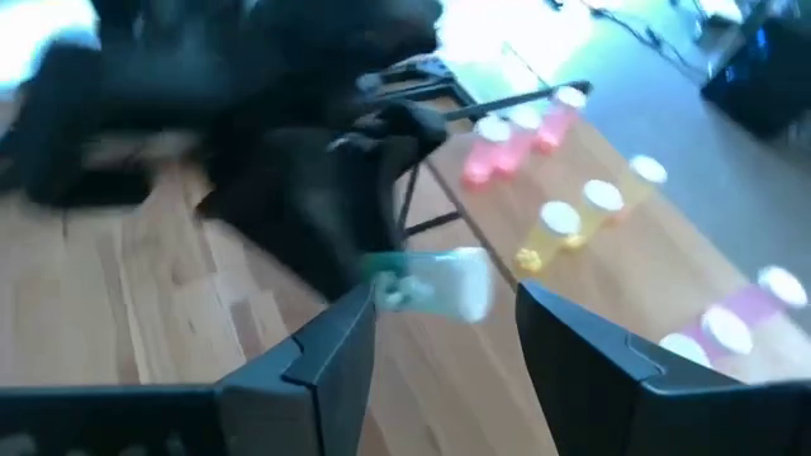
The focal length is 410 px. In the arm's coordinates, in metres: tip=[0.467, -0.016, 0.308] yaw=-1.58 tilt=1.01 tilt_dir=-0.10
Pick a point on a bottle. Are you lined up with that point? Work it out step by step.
Bottle: pixel (431, 284)
Where the gripper would land if lowered vertically: below the image
Offset right in the image ≈ -0.001 m
Offset up in the image ≈ 0.016 m
Image right, in the arm's axes = (cos(yaw), sin(yaw)) = (cos(-1.58), sin(-1.58)) = (-0.009, -1.000)
Image up, in the arm's axes = (-sin(yaw), cos(yaw)) = (1.000, -0.009)
Move = offset right × image right + offset up × image up = -0.001 × (-0.009, -1.000) + 0.016 × (1.000, -0.009) = (0.016, 0.001) m
Goal = tip + move = (0.467, -0.016) + (0.016, 0.001) = (0.483, -0.015) m
Distance to move = √(0.016² + 0.001²) = 0.016 m
Lined up (within 0.02 m)? 0.016 < 0.02, so yes
